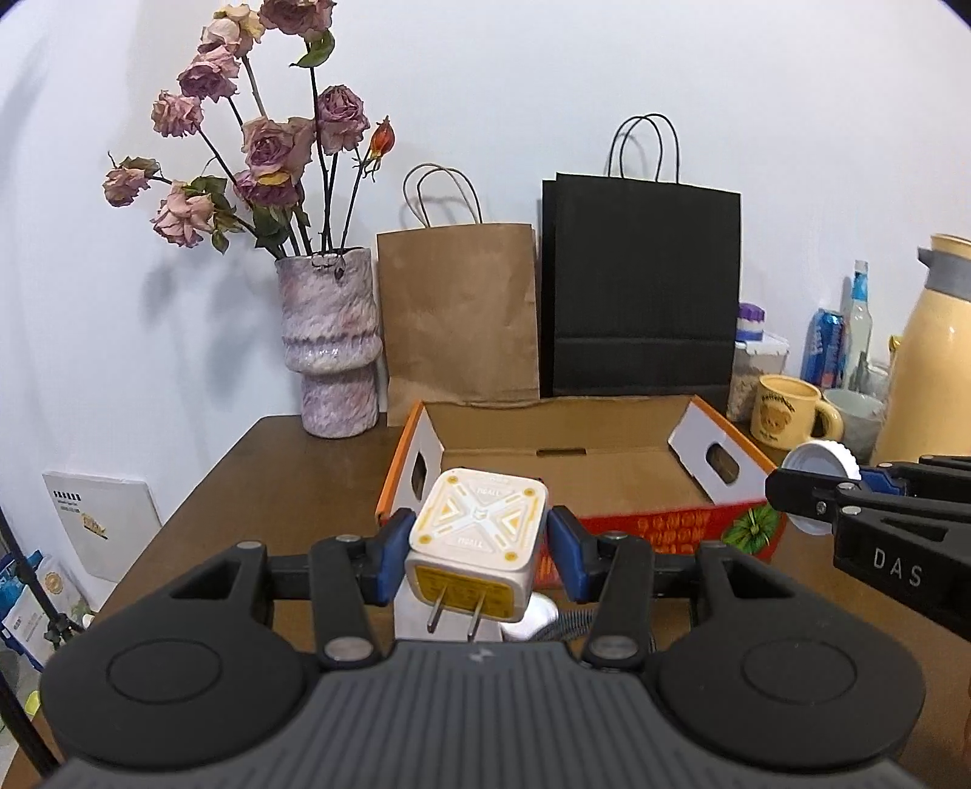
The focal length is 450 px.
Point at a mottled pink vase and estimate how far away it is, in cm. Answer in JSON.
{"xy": [332, 340], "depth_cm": 53.3}
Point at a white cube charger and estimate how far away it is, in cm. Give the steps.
Pixel: (477, 532)
Opposite edges: (412, 529), (536, 554)
Apparent span = √((536 − 412)² + (554 − 529)²) = 126 px
Physical span ≈ 3.9 cm
Depth = focal length × physical span ÷ apparent span = 450 × 3.9 ÷ 126 = 13.9 cm
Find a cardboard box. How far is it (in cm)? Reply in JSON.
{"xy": [659, 470], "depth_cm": 49.5}
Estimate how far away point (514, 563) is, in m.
0.125
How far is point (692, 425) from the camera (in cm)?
49.8
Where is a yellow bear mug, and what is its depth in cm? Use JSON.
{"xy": [787, 403], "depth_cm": 50.0}
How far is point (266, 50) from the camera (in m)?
0.482
